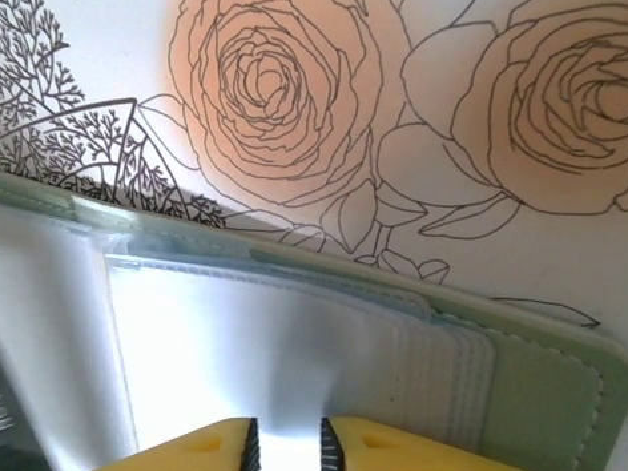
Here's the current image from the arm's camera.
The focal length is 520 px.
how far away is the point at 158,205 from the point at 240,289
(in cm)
Somewhere around 2.5 centimetres.
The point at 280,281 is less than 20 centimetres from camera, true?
Yes
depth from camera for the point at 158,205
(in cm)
It's roughly 9.9 centimetres from the lens.
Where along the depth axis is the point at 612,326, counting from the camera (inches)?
The point at 612,326 sits about 2.7 inches away.
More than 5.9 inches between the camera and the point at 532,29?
No
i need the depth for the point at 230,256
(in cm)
Roughly 9.3 centimetres from the viewpoint.
